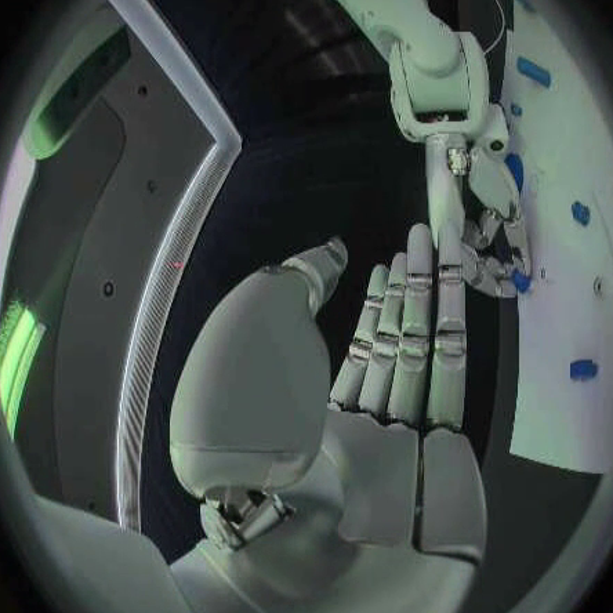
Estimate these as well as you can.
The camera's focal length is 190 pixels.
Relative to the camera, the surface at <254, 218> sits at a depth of 99.5 cm.
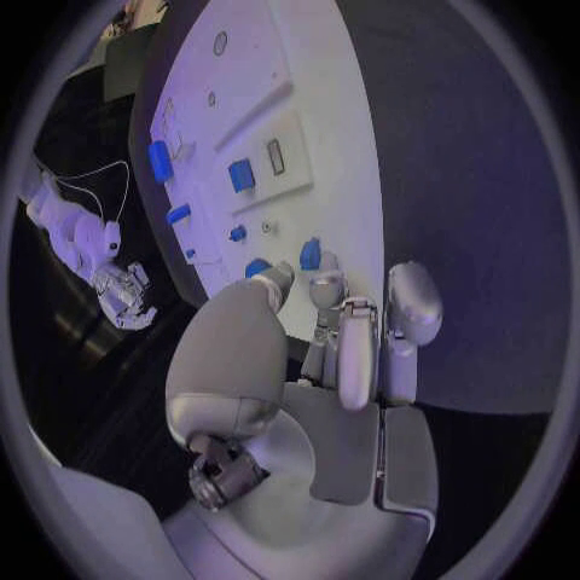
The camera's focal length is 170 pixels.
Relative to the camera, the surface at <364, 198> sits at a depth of 10.9 cm.
